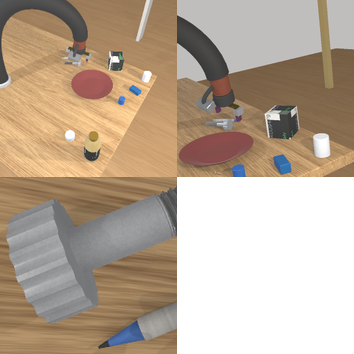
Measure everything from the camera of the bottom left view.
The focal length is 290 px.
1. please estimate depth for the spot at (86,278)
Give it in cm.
9.8
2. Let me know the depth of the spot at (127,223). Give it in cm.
8.9
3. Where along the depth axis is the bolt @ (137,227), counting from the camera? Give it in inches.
3.5
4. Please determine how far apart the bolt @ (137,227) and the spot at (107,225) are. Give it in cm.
0.9
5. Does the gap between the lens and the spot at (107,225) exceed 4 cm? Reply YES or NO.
YES
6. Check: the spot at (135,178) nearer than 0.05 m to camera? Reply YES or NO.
NO
